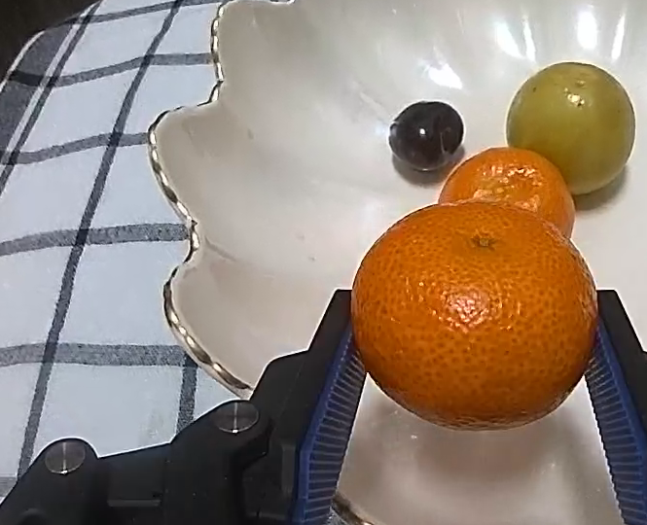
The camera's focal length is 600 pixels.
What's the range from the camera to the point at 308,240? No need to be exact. 20 centimetres
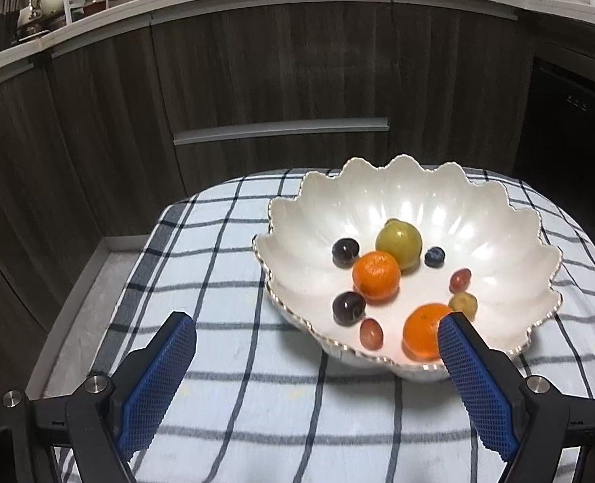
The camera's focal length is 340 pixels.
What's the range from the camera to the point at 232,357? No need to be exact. 27 centimetres
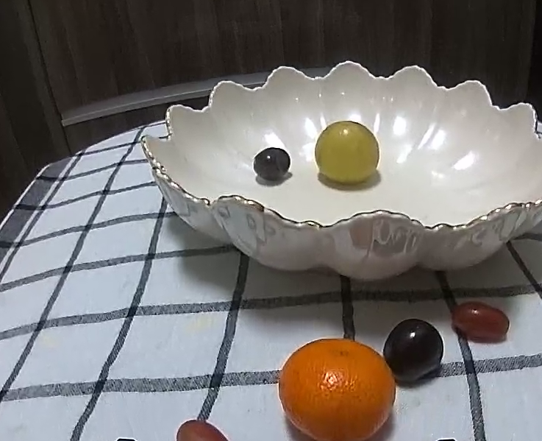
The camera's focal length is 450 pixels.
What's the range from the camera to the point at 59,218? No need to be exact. 35 centimetres
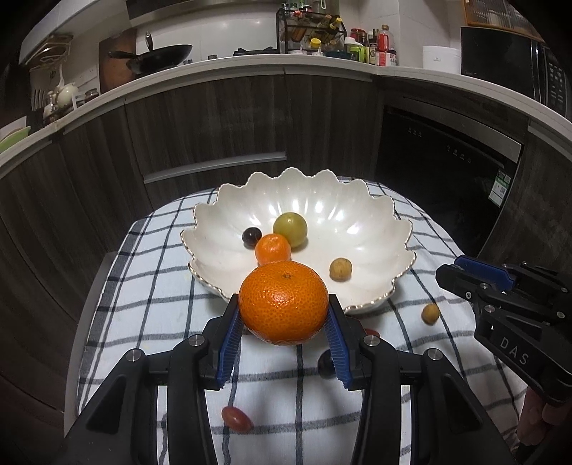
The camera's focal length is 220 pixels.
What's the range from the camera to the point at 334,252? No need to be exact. 30 centimetres
